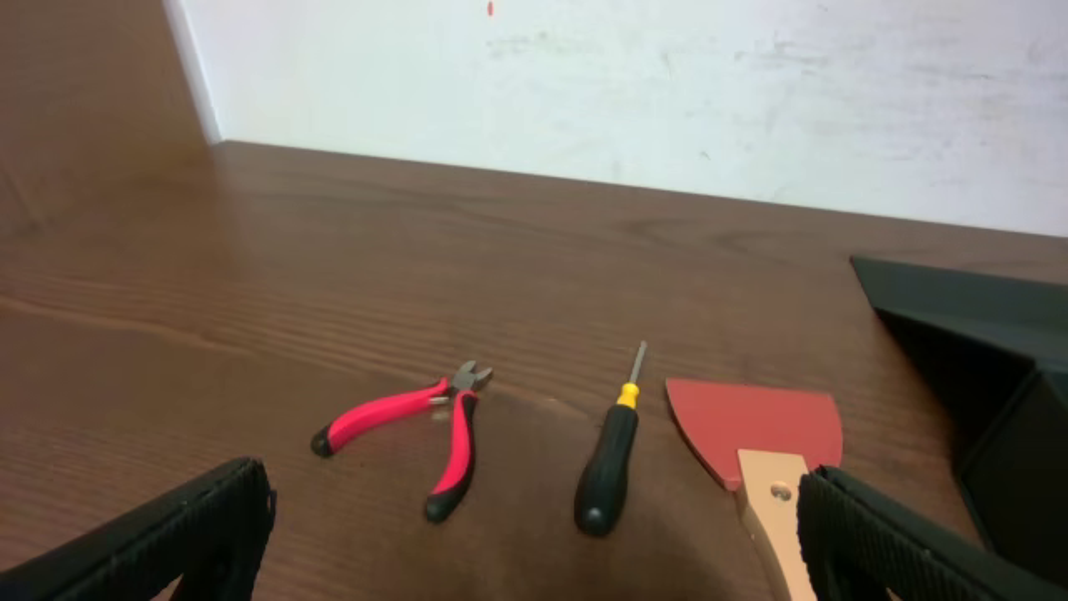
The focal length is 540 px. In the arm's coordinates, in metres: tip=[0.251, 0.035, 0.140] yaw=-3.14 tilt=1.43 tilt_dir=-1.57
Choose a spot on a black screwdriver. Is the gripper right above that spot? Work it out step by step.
Black screwdriver: pixel (603, 484)
Going straight down, the gripper lands: below the picture
Offset right in the picture ~ 0.036 m
Offset up in the picture ~ 0.107 m
Picture right, in the arm's axes = (cos(yaw), sin(yaw)) = (cos(-3.14), sin(-3.14)) = (-1.000, -0.002)
Picture up, in the arm's axes = (-sin(yaw), cos(yaw)) = (0.002, -1.000)
Move = offset right * picture right + offset up * picture up = 0.036 * (-1.000, -0.002) + 0.107 * (0.002, -1.000) = (-0.036, -0.107) m
Goal = tip + move = (0.251, 0.035) + (-0.036, -0.107) = (0.215, -0.072) m
Length of the move = sqrt((-0.036)**2 + (-0.107)**2) = 0.113 m
Lined up (within 0.02 m)? 0.113 >= 0.02, so no
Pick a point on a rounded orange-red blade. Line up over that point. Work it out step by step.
Rounded orange-red blade: pixel (731, 416)
Going straight down, the gripper lands: below the picture
Offset right in the picture ~ 0.114 m
Offset up in the picture ~ 0.157 m
Picture right, in the arm's axes = (cos(yaw), sin(yaw)) = (cos(-3.14), sin(-3.14)) = (-1.000, -0.002)
Picture up, in the arm's axes = (-sin(yaw), cos(yaw)) = (0.002, -1.000)
Move = offset right * picture right + offset up * picture up = 0.114 * (-1.000, -0.002) + 0.157 * (0.002, -1.000) = (-0.114, -0.157) m
Goal = tip + move = (0.251, 0.035) + (-0.114, -0.157) = (0.137, -0.122) m
Length of the move = sqrt((-0.114)**2 + (-0.157)**2) = 0.194 m
Lined up to begin with (within 0.02 m)? 0.194 >= 0.02, so no
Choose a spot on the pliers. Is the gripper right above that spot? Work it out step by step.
Pliers: pixel (458, 389)
Going straight down, the gripper lands: below the picture
Offset right in the picture ~ -0.044 m
Offset up in the picture ~ 0.178 m
Picture right, in the arm's axes = (cos(yaw), sin(yaw)) = (cos(-3.14), sin(-3.14)) = (-1.000, -0.002)
Picture up, in the arm's axes = (-sin(yaw), cos(yaw)) = (0.002, -1.000)
Move = offset right * picture right + offset up * picture up = -0.044 * (-1.000, -0.002) + 0.178 * (0.002, -1.000) = (0.044, -0.178) m
Goal = tip + move = (0.251, 0.035) + (0.044, -0.178) = (0.295, -0.143) m
Length of the move = sqrt(0.044**2 + (-0.178)**2) = 0.183 m
Lined up (within 0.02 m)? 0.183 >= 0.02, so no
